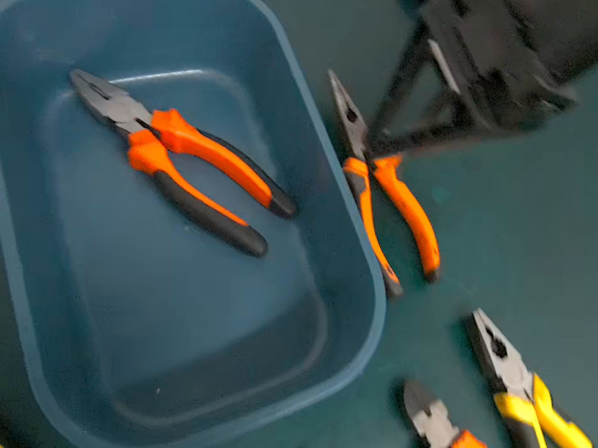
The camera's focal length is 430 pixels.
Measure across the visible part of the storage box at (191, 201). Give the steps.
Actual size ≈ 16.5 cm
Opposite edges: (1, 241), (338, 171)
Size in the image = √((338 − 1)² + (241 − 171)²) = 344 px
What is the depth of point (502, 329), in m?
0.31
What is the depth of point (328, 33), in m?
0.36
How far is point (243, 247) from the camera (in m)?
0.27
